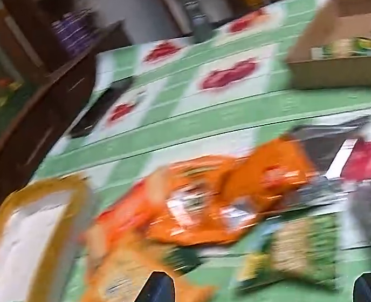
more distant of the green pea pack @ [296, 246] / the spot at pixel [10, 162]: the spot at pixel [10, 162]
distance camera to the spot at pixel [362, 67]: 27.3 centimetres
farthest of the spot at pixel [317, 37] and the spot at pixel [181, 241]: the spot at pixel [317, 37]
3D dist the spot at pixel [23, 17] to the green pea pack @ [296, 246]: 176.0 centimetres
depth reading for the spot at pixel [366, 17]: 39.5 centimetres
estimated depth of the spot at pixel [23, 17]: 147.6 centimetres
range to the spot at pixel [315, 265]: 17.6 centimetres
